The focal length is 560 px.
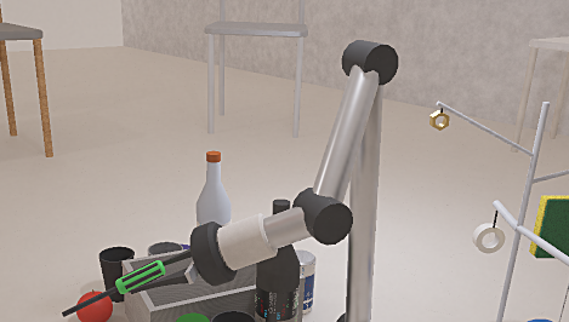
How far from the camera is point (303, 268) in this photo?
1109 millimetres

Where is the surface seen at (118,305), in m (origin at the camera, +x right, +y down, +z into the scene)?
(-0.347, 0.303, 1.143)

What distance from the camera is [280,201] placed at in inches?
36.66

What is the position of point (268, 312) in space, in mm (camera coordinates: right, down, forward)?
(-27, 262, 951)

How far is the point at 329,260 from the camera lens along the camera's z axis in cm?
138.8

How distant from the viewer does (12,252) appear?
4.416ft

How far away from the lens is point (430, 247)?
149.1 cm

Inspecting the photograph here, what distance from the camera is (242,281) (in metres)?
1.221

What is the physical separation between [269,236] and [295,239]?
31 mm

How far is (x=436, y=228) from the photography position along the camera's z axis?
161.8 centimetres

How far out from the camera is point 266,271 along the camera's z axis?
36.69 inches

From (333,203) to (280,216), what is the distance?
0.071m

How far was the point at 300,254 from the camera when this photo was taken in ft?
3.746

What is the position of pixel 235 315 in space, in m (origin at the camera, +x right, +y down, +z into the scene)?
(-0.085, 0.273, 0.974)
